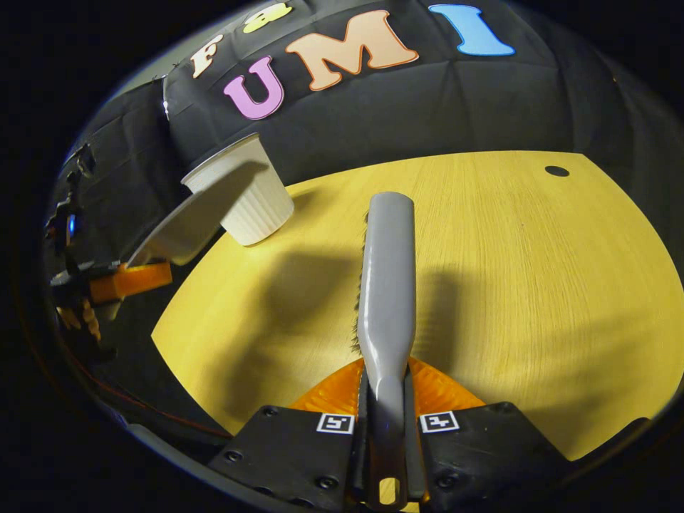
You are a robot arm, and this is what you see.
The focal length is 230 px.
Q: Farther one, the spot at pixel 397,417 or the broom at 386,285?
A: the broom at 386,285
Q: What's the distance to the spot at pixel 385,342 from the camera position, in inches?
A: 4.1 inches
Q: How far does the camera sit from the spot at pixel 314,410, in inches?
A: 3.1 inches
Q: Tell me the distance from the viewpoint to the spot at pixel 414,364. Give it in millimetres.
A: 114 millimetres
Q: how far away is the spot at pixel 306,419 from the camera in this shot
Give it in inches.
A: 2.7 inches
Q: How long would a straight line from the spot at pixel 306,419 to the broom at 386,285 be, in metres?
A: 0.084 metres
